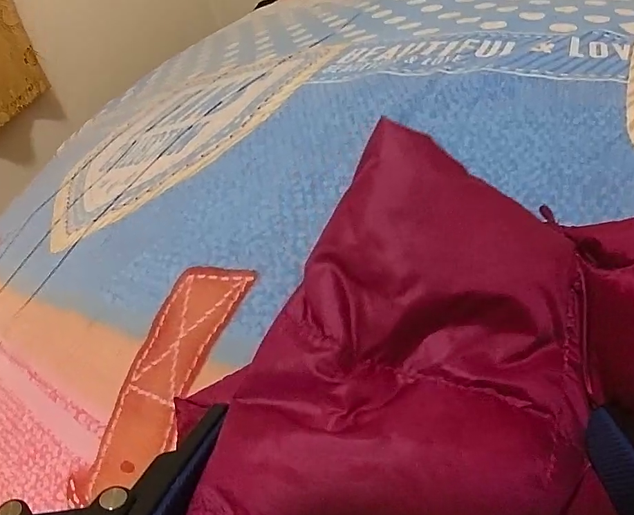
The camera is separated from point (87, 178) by 42.5cm.
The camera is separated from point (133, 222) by 28.5cm.
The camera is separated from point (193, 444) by 8.6cm.
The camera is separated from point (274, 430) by 7.8cm.
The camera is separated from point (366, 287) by 8.7cm.
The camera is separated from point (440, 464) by 6.8cm.
